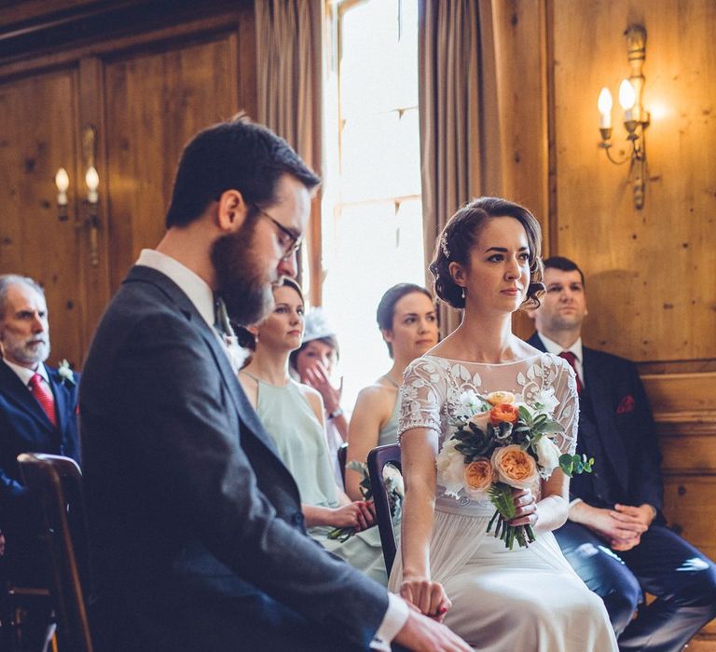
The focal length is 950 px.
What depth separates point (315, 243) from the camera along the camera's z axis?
6.12 m

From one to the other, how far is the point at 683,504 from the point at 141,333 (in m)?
3.87

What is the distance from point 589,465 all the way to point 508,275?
65 centimetres

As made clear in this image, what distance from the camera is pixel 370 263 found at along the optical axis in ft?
20.3

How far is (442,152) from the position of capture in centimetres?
549

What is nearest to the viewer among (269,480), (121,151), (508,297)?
(269,480)

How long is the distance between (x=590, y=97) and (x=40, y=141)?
4.30 metres

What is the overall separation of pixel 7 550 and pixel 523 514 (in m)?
2.60

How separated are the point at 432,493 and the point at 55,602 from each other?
3.81 feet

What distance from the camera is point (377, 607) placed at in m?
1.67

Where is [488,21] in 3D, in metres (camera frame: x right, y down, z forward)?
(0.73, -1.72, 5.34)

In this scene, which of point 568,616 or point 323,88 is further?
point 323,88

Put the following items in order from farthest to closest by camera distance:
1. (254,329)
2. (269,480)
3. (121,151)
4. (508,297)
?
(121,151) > (254,329) > (508,297) > (269,480)

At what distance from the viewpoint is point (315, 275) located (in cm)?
609

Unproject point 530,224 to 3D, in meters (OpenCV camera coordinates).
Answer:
(0.55, -0.32, 3.00)

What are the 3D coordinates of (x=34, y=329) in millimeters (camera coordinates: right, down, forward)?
(-1705, 17, 4988)

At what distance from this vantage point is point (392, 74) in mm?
6152

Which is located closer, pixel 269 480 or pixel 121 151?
pixel 269 480

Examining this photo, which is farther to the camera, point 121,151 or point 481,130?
point 121,151

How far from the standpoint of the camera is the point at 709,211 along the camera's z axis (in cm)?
482

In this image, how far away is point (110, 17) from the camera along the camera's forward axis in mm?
6809

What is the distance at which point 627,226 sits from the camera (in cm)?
498

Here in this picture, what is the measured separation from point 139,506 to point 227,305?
433mm
